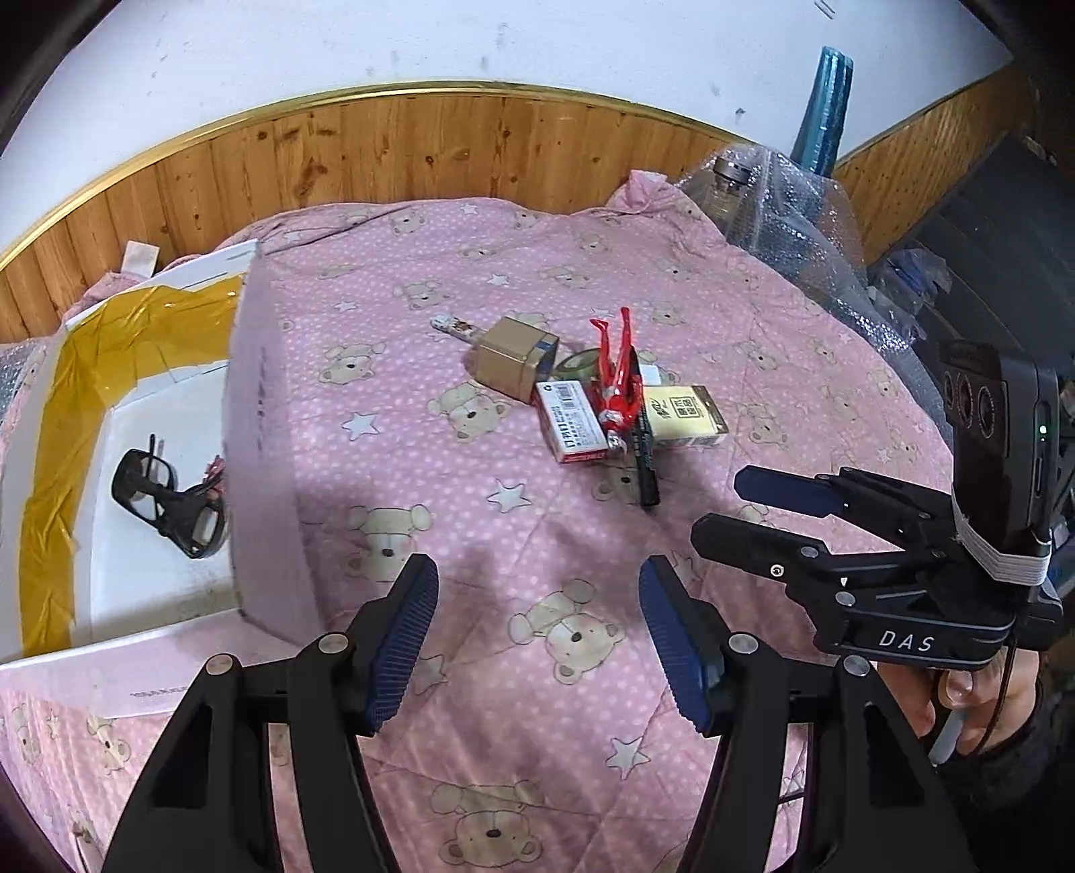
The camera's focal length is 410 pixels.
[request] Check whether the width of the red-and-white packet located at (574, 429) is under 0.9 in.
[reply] no
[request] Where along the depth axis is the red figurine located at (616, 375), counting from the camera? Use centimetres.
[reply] Around 31.4 cm.
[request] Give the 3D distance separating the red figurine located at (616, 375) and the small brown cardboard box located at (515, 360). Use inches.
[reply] Approximately 3.1 in.
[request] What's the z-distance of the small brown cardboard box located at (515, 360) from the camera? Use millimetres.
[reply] Around 312 mm.
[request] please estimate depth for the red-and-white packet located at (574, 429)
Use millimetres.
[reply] I'd estimate 307 mm.
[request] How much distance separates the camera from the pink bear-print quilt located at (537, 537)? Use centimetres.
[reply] It's 26.7 cm away.
